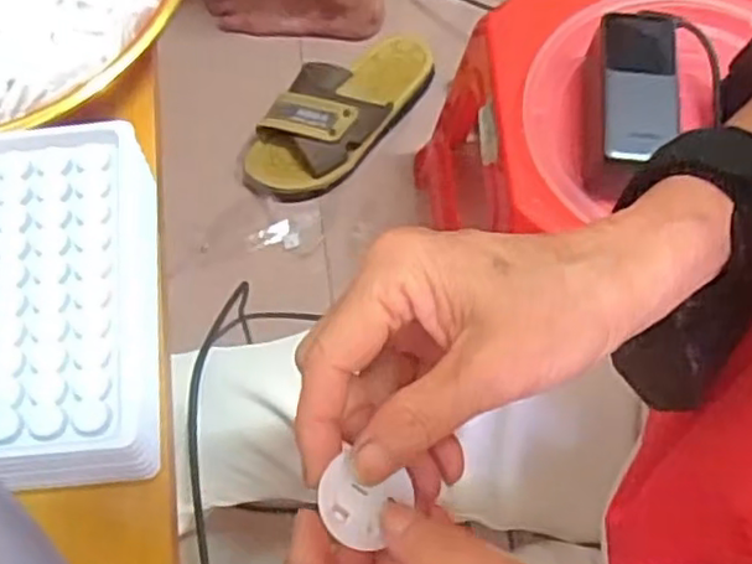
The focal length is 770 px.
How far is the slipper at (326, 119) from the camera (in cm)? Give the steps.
Edge pixels: (404, 37), (258, 195)
Physical size across the line of sight ≈ 24.4 cm
Size in pixels = sqrt((404 - 258)^2 + (195 - 37)^2) = 215 px
Distance = focal length * physical size / size in pixels = 770 * 24.4 / 215 = 87.4 cm
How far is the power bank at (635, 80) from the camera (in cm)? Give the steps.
Edge pixels: (640, 15), (640, 164)
Physical size across the line of sight ≈ 11.1 cm
Size in pixels = 164 - 15 = 149 px
Distance = focal length * physical size / size in pixels = 770 * 11.1 / 149 = 57.4 cm
